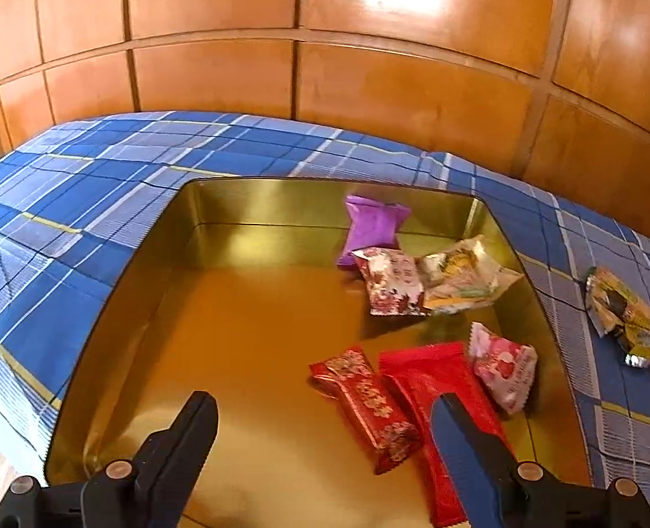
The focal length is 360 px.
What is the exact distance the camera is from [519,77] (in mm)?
427

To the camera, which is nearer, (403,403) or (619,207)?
(403,403)

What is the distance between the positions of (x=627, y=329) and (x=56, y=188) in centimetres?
71.5

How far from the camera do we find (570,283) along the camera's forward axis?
31.9 cm

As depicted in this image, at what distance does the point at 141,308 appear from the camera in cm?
23.8

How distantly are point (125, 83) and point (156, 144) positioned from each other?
306mm

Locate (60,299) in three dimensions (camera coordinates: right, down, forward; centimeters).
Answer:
(-23.3, 2.5, 25.7)

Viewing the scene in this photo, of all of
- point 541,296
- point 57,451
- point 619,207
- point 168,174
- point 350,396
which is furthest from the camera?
point 619,207

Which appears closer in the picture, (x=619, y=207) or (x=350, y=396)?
(x=350, y=396)

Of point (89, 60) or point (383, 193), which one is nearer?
point (383, 193)

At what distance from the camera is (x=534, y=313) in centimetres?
21.1

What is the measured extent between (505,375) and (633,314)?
0.187 m

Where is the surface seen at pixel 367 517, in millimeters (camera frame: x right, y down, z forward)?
(23, 134, 158)

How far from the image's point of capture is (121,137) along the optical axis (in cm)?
54.3

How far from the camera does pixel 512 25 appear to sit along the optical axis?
382 mm

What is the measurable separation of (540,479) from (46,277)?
0.390 m

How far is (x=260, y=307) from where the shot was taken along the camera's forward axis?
0.269m

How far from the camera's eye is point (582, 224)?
0.419 meters

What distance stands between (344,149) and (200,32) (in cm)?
36.8

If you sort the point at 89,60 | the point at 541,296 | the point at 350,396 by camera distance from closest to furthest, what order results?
1. the point at 350,396
2. the point at 541,296
3. the point at 89,60

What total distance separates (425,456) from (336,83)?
0.536m

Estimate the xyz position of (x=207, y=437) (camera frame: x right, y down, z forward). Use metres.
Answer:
(-0.034, 0.049, 0.092)

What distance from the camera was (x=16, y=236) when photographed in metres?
0.328
